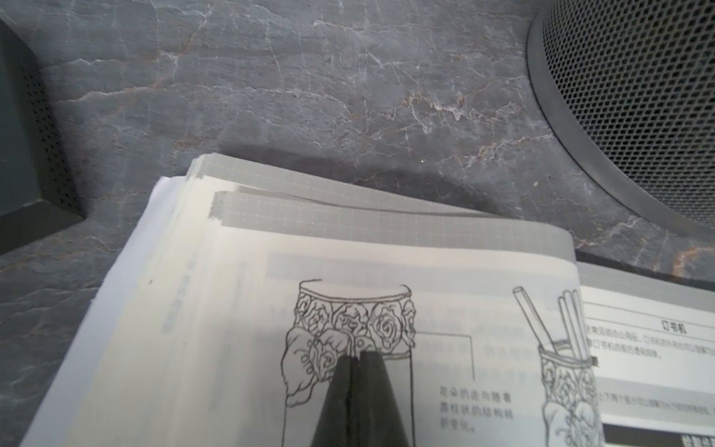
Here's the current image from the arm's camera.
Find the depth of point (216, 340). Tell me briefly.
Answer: 10.5 centimetres or so.
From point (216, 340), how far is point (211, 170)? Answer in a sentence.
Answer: It comes to 6.4 centimetres.
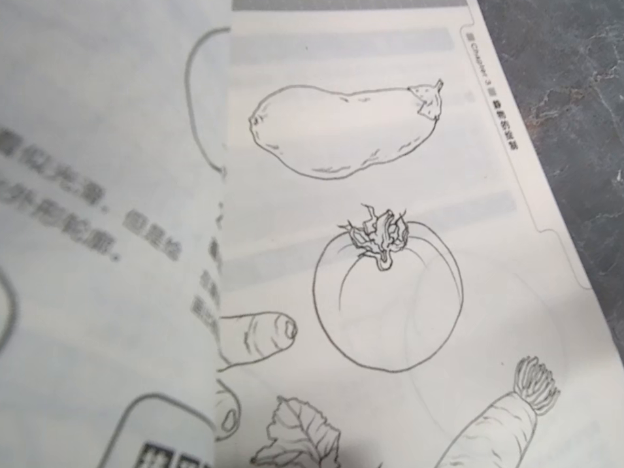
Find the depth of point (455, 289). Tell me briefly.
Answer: 12.8 centimetres or so.
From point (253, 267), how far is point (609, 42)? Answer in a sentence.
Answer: It comes to 23.1 centimetres.
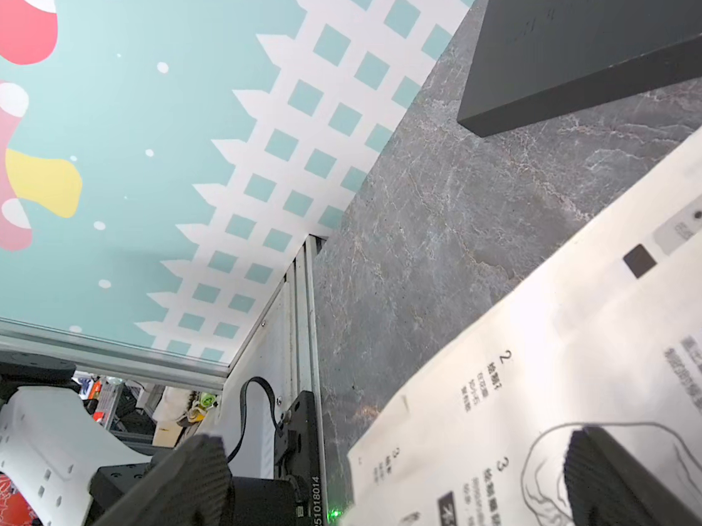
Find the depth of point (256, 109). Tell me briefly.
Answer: 45.3 centimetres or so.
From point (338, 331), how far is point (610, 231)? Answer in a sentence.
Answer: It comes to 27.4 centimetres.
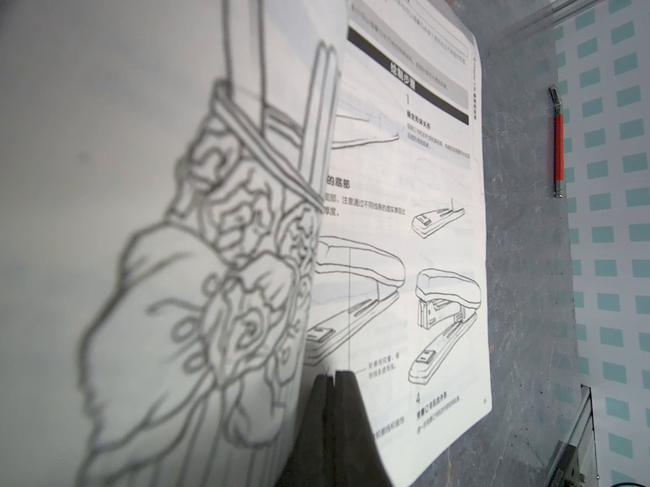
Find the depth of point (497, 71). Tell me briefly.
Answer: 28.6 centimetres or so.
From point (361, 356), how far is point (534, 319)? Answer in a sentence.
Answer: It comes to 30.5 centimetres.
